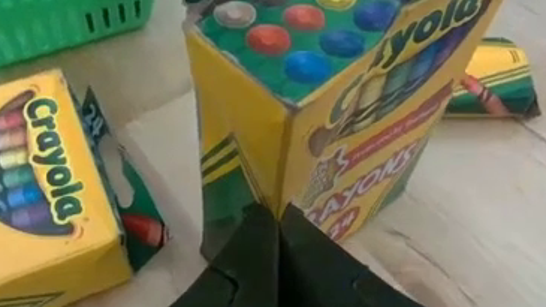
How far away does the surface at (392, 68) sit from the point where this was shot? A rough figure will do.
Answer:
9 cm
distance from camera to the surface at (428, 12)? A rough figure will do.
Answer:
9 cm
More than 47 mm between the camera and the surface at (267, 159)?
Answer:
yes
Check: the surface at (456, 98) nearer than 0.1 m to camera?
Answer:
no
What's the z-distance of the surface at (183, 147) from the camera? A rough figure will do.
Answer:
18 cm
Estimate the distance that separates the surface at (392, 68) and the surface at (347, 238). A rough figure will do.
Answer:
9 cm
